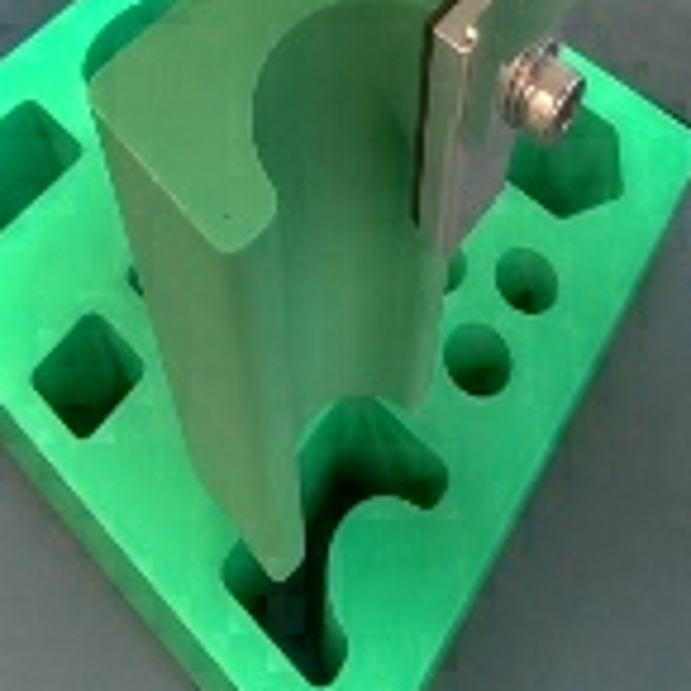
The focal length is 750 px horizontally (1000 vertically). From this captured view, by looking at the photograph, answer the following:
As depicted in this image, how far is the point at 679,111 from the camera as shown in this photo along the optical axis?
360 millimetres

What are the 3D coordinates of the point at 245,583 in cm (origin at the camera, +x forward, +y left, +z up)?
(22.7, 3.0, -5.4)

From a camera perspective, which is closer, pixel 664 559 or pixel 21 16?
pixel 664 559

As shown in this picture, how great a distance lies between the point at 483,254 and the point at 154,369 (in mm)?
114

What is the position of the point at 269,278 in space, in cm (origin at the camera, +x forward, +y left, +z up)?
(10.5, 1.1, 0.7)

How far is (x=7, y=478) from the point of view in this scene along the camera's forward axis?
26.5 centimetres

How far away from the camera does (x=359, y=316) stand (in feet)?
0.544

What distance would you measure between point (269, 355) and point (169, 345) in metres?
0.026

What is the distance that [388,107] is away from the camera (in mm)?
130

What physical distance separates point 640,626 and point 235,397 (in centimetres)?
19.1

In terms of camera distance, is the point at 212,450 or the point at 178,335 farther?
the point at 212,450

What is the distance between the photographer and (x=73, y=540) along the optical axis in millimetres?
257

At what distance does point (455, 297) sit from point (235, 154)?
0.511 feet

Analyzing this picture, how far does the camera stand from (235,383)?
11.8cm

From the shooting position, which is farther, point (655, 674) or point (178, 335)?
point (655, 674)

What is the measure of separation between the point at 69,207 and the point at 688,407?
0.241 m

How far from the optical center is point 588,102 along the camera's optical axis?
295 millimetres

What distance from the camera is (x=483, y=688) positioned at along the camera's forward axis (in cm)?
24.5

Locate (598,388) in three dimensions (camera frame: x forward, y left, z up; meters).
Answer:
(0.297, -0.100, -0.012)

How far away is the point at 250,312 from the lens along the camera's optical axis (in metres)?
0.105

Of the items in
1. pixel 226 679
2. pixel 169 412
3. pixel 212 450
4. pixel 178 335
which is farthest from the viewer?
pixel 169 412

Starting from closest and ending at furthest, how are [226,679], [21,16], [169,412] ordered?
[226,679] < [169,412] < [21,16]

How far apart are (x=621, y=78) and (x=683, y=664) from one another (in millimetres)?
215
